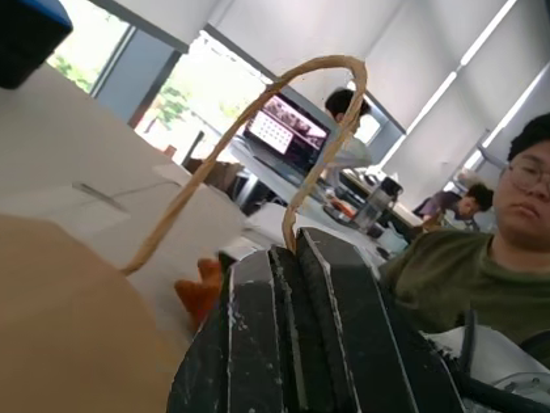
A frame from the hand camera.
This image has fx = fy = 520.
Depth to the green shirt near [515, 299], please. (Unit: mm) 935 mm.
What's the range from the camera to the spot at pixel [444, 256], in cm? 108.6 cm.
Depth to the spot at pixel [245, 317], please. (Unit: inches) 2.7 in.
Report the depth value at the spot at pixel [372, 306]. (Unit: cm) 6.9 cm.
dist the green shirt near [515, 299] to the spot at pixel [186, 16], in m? 1.218 m.
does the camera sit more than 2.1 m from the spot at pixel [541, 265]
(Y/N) N.
